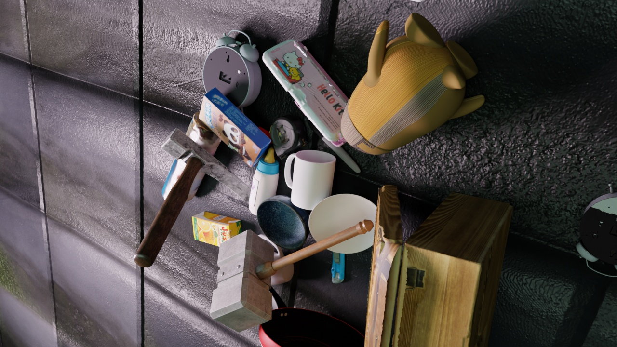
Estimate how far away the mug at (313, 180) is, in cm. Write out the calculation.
Edges: (309, 149), (309, 210)
Physical span across the view ≈ 11.4 cm
Span in pixels = 210 − 149 = 61 px
Focal length ≈ 440 px
Depth = focal length × physical span ÷ span in pixels = 440 × 11.4 ÷ 61 = 82.2 cm
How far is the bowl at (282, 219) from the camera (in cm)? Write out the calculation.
Edges: (283, 195), (283, 249)
Physical span across the view ≈ 10.6 cm
Span in pixels = 249 − 195 = 54 px
Depth = focal length × physical span ÷ span in pixels = 440 × 10.6 ÷ 54 = 86.4 cm
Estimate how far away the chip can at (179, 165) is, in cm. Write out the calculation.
Edges: (198, 113), (162, 197)
Physical span across the view ≈ 20.2 cm
Span in pixels = √((198 − 162)² + (197 − 113)²) = 91 px
Depth = focal length × physical span ÷ span in pixels = 440 × 20.2 ÷ 91 = 97.7 cm
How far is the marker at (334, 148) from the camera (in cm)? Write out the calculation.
Edges: (311, 124), (360, 172)
Physical span across the view ≈ 12.5 cm
Span in pixels = √((360 − 311)² + (172 − 124)²) = 69 px
Depth = focal length × physical span ÷ span in pixels = 440 × 12.5 ÷ 69 = 79.7 cm
